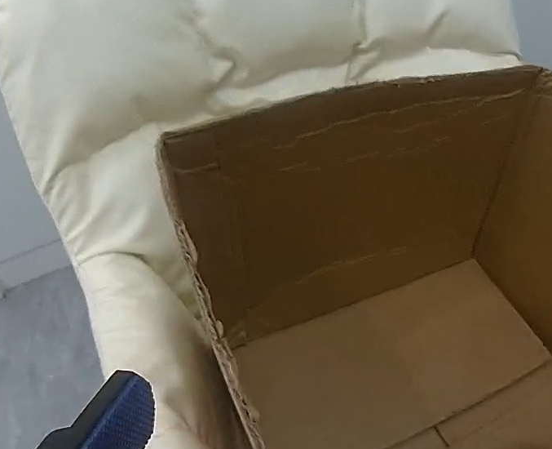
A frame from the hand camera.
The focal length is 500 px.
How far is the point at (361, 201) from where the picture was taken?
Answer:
Approx. 35.9cm
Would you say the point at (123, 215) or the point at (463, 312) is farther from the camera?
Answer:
The point at (463, 312)
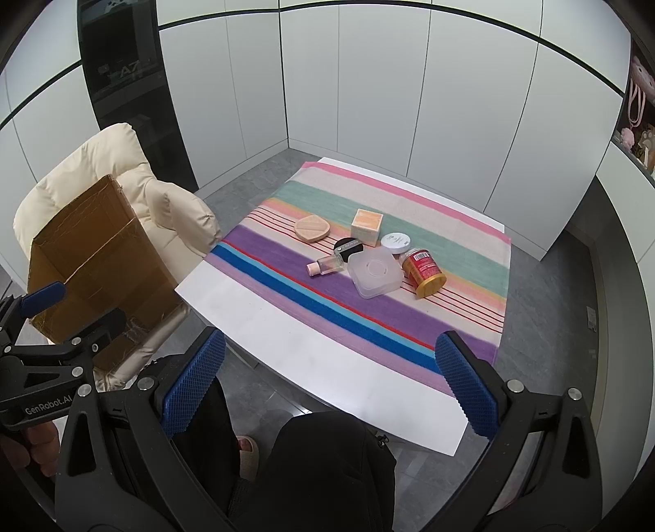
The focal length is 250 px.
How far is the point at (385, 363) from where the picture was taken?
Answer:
Approx. 34.0cm
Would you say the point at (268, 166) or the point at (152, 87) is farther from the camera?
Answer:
The point at (268, 166)
